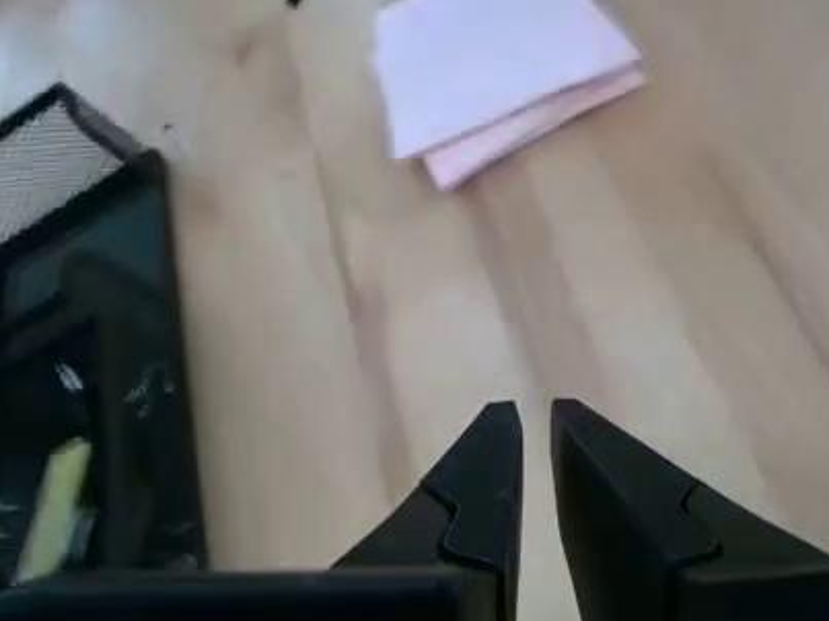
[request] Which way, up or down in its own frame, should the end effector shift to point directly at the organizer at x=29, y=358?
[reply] Down
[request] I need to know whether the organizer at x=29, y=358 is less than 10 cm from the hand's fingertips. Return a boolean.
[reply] False
